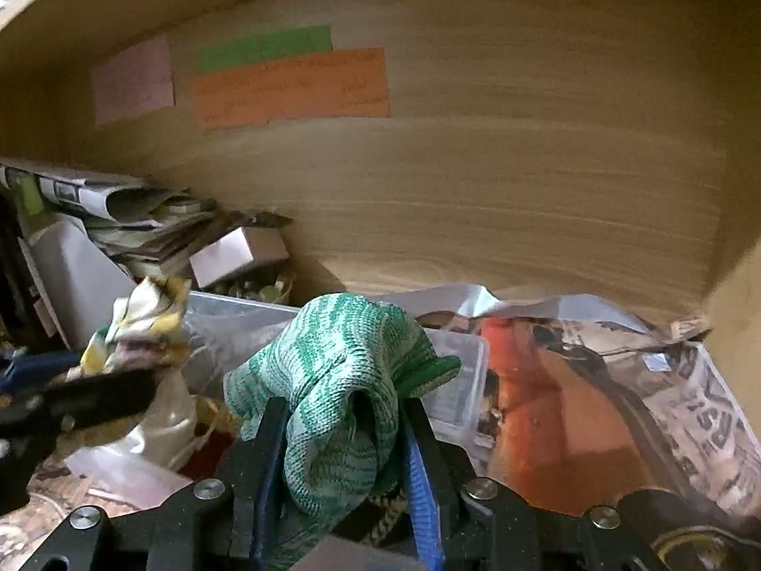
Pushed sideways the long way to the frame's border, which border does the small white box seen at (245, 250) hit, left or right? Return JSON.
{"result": "right"}
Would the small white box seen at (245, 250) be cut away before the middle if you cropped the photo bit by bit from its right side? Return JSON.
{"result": "no"}
